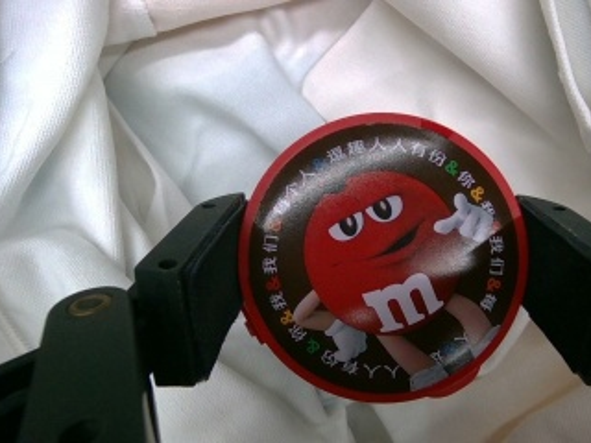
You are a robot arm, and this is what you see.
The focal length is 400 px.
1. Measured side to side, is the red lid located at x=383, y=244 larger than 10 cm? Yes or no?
no
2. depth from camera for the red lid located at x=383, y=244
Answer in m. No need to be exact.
approx. 0.08 m
